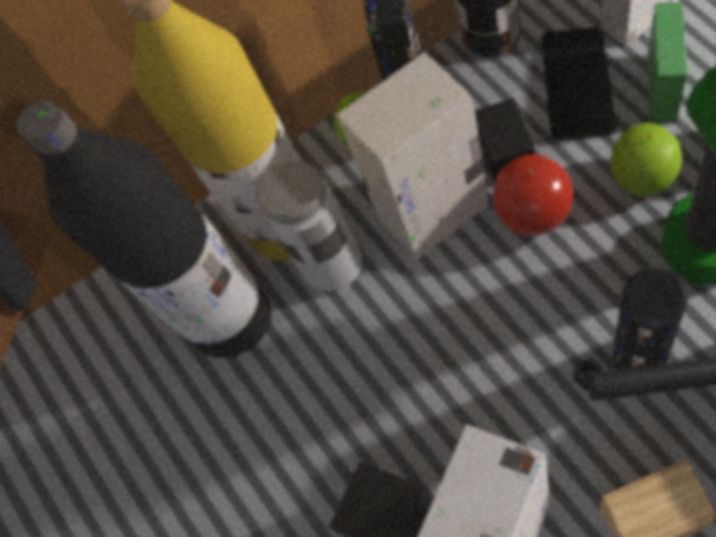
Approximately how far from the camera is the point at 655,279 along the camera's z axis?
0.608m

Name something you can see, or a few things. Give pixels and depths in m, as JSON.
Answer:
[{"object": "cube", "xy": [382, 512], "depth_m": 0.645}, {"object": "block", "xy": [502, 134], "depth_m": 0.818}]

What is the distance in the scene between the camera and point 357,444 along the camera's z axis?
0.744m

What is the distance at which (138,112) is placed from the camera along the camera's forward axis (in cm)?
111.2

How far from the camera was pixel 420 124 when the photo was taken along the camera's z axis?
2.257 feet

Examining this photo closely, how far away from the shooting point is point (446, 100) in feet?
2.276

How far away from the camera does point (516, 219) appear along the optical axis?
0.762m

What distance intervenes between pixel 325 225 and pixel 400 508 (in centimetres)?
26.0

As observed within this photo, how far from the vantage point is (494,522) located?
50.4 centimetres

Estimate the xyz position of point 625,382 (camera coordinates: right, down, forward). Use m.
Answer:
(0.201, 0.085, 0.568)

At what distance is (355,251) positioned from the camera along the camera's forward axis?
803 mm

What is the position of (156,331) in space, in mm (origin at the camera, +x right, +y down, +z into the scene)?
(-202, 67, 854)
